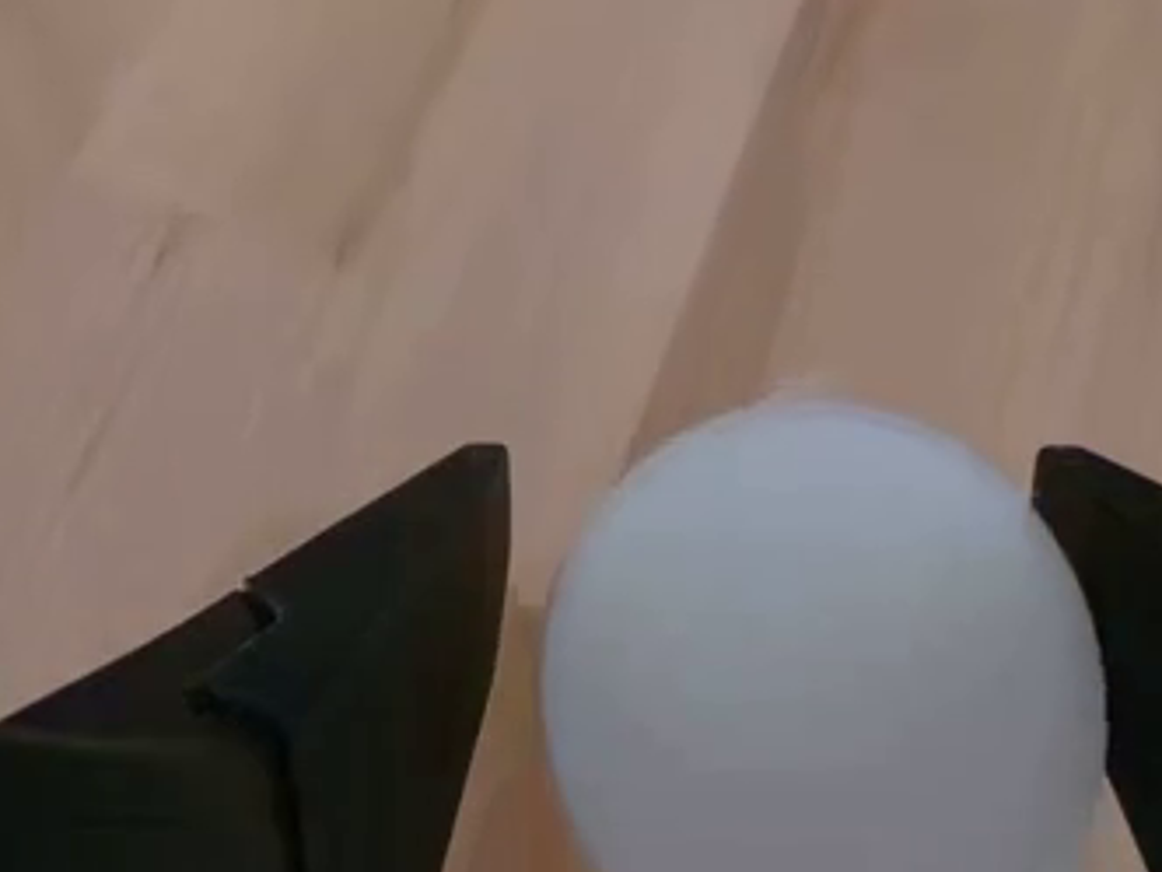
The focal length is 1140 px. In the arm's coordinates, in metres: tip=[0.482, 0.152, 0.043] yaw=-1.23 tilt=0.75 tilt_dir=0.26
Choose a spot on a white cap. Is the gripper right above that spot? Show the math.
White cap: pixel (817, 646)
Spot straight below the gripper: (790, 490)
Offset right in the picture: about 0.000 m
Offset up in the picture: about -0.016 m
Picture right, in the arm's axes = (cos(yaw), sin(yaw)) = (cos(-1.23), sin(-1.23)) = (0.334, -0.942)
Picture up, in the arm's axes = (-sin(yaw), cos(yaw)) = (0.942, 0.334)
Move = offset right * picture right + offset up * picture up = 0.000 * (0.334, -0.942) + (-0.016) * (0.942, 0.334) = (-0.015, -0.005) m
Target = tip + move = (0.482, 0.152) + (-0.015, -0.005) = (0.467, 0.147) m
Length of the move = sqrt((-0.015)^2 + (-0.005)^2) = 0.016 m
Lined up (within 0.02 m)? 0.016 < 0.02, so yes
